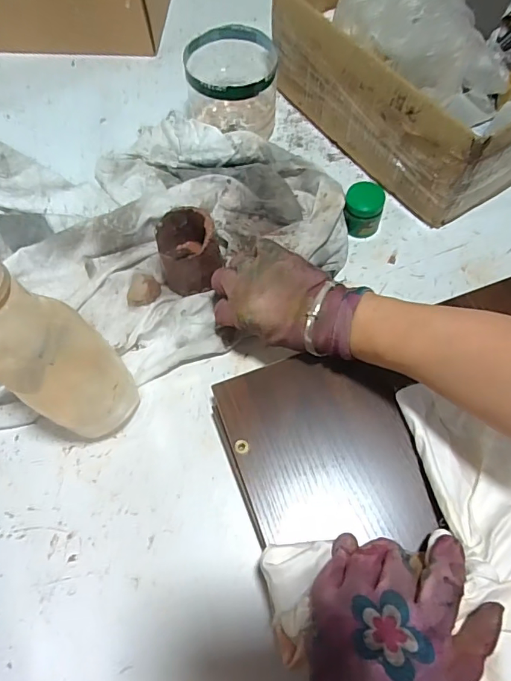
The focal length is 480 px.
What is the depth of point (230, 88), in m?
0.514
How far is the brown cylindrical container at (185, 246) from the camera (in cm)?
47.1
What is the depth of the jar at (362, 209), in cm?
50.4
